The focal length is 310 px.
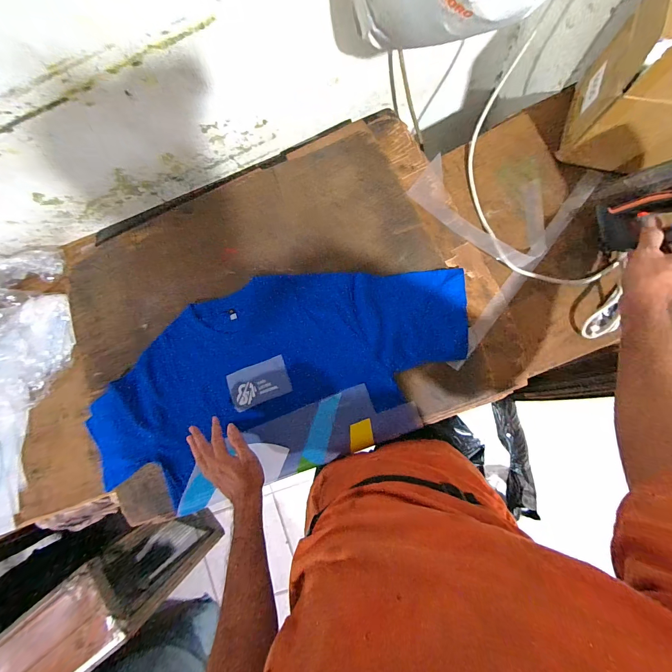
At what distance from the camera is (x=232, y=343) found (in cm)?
64.7

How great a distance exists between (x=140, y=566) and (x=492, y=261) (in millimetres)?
1533

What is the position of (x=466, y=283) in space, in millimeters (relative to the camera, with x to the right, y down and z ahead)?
(245, -98, 587)

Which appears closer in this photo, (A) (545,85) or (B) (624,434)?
(B) (624,434)

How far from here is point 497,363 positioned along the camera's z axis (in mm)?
566

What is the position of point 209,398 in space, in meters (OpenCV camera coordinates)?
(-0.256, 0.125, 0.634)

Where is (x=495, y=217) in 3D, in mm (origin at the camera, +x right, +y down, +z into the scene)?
(301, -223, 594)

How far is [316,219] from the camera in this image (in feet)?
2.097

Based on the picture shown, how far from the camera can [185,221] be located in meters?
0.701

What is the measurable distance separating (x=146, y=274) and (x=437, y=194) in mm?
633

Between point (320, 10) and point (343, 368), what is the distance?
1.919ft

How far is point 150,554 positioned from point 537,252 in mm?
1595

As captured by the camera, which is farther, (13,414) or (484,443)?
(484,443)

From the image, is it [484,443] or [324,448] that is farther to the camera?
[484,443]

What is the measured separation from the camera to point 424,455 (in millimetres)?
512

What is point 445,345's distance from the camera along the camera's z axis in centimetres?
58.5

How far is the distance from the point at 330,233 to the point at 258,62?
305mm

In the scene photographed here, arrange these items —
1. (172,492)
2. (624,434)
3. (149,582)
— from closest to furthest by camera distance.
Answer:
(624,434) → (172,492) → (149,582)

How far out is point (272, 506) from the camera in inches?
54.76

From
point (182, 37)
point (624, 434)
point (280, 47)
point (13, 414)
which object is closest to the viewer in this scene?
point (624, 434)

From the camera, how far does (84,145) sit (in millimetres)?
575

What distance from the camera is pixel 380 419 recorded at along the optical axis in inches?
22.83

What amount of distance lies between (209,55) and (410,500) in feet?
2.297
